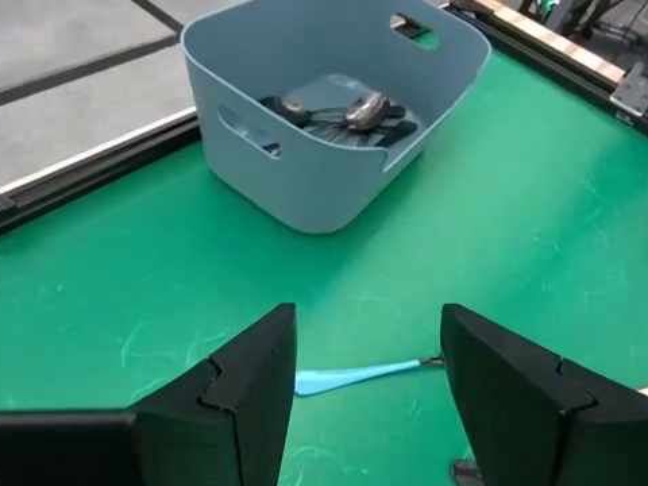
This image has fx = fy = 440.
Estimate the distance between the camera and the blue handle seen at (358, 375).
approximately 30.9 cm
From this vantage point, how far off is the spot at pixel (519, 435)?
approximately 7.1 cm
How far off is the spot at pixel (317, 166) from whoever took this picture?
approximately 30.0 cm
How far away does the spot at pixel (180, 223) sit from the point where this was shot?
approximately 36.1 cm
